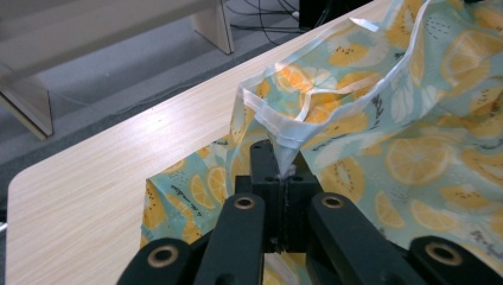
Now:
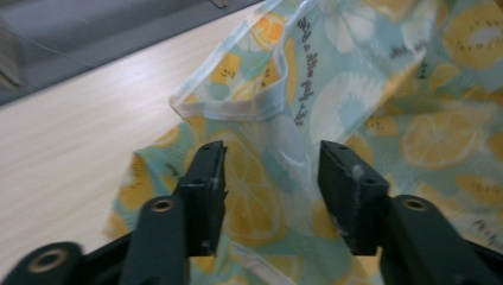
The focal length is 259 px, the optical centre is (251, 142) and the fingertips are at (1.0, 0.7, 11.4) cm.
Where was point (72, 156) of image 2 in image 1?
[110, 192]
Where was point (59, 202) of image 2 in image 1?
[101, 231]
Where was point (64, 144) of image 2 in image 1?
[103, 183]
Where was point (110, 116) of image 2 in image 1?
[140, 158]
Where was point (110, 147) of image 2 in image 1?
[141, 183]
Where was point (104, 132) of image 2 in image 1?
[135, 171]
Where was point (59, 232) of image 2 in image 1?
[102, 256]
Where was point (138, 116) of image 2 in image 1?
[163, 156]
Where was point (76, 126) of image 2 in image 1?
[112, 167]
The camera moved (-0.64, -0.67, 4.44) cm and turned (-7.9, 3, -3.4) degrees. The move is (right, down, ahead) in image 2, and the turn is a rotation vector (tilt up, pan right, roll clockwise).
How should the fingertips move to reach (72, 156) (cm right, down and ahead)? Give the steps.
In image 1: (110, 192)
Lens distortion: small
Without the rotation = (110, 192) rotated by (7.9, -3, 3.4) degrees = (92, 148)
Disparity in x = 92 - 72 = 20 px
Pixels from centre = 92 - 251 = -159 px
Depth = (focal length * move right - pixels from centre * move ahead) / disparity = (259 * (-0.64) - (-159) * 4.44) / 20 = (-165.76 - (-705.96)) / 20 = 540.2 / 20 = 27.0 cm
Right of the camera ~ -18.9 cm
Down from the camera ~ 1.4 cm
From the fingertips = (right, down, depth) - fingertips = (-18.9, 1.4, 27.0) - (1.0, 0.7, 11.4) = (-19.9, 0.7, 15.6) cm
Would the fingertips close on that exact spot? no
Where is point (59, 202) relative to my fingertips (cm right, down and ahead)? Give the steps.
In image 1: (101, 231)
Lens distortion: small
Without the rotation = (101, 231) rotated by (7.9, -3, 3.4) degrees = (84, 186)
Disparity in x = 84 - 59 = 25 px
Pixels from centre = 84 - 251 = -167 px
Depth = (focal length * move right - pixels from centre * move ahead) / disparity = (259 * (-0.64) - (-167) * 4.44) / 25 = (-165.76 - (-741.48)) / 25 = 575.72 / 25 = 23.0 cm
Right of the camera ~ -17.3 cm
Down from the camera ~ 5.4 cm
From the fingertips = (right, down, depth) - fingertips = (-17.3, 5.4, 23.0) - (1.0, 0.7, 11.4) = (-18.3, 4.7, 11.6) cm
Would the fingertips close on that exact spot? no
